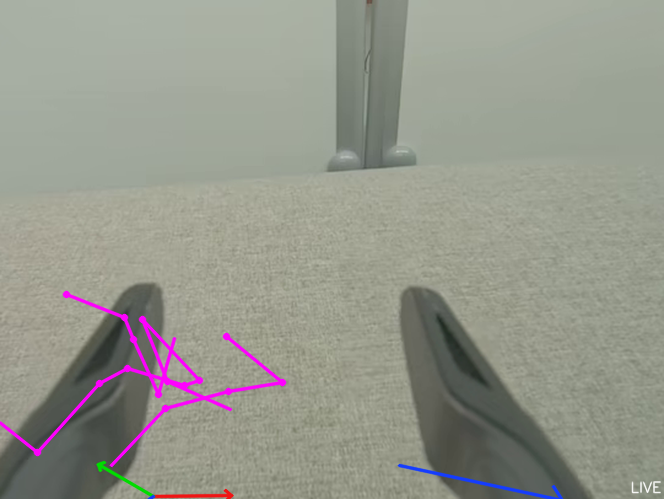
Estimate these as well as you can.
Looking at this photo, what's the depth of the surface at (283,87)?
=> Roughly 0.663 metres
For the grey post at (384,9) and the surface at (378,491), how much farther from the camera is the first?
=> Roughly 0.460 metres
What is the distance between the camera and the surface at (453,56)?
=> Roughly 0.682 metres
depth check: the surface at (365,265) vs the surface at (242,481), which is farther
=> The surface at (365,265)
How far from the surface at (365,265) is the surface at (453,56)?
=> Roughly 0.469 metres
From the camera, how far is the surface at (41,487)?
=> Roughly 0.062 metres
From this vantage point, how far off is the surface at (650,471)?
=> Roughly 0.191 metres
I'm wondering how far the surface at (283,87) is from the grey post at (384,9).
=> Roughly 0.132 metres
